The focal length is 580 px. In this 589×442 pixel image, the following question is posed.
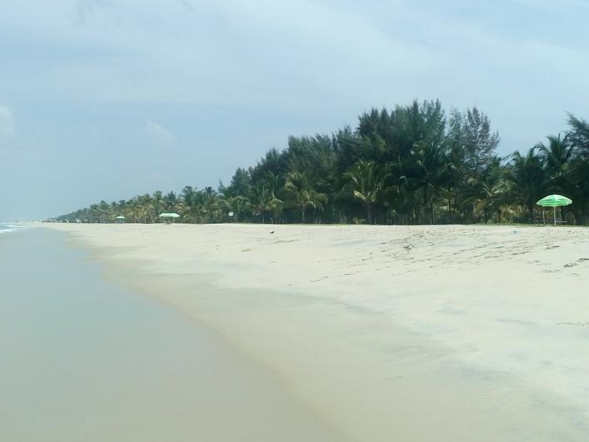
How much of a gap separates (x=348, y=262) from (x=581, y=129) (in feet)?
104

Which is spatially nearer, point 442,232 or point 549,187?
point 442,232

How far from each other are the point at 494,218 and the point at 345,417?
1838 inches

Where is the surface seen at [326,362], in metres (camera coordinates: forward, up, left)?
(5.89, -1.44, -0.33)

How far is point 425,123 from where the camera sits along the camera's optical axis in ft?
165

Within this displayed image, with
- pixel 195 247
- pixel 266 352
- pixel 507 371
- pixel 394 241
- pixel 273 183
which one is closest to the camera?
pixel 507 371

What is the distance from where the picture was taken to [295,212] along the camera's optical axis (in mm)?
67956

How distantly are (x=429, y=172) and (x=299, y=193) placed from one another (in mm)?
17119

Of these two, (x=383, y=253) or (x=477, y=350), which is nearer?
(x=477, y=350)

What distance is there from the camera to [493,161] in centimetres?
4698

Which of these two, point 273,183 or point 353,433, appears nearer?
point 353,433

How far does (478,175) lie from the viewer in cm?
4695

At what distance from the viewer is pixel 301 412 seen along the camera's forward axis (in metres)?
4.51

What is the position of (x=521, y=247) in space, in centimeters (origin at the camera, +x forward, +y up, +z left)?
(1274, -60, -512)

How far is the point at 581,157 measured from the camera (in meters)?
39.8

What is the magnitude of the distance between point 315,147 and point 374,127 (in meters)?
16.5

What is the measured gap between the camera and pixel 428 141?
49.3 meters

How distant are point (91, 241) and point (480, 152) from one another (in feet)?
111

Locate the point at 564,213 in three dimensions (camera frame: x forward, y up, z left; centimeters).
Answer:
(4426, 59, -2135)

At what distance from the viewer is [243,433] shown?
13.6 feet

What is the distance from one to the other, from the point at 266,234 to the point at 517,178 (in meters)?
21.0

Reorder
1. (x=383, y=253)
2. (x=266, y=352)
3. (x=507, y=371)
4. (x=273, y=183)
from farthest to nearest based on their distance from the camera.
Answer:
(x=273, y=183), (x=383, y=253), (x=266, y=352), (x=507, y=371)

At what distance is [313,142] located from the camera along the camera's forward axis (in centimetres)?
7256
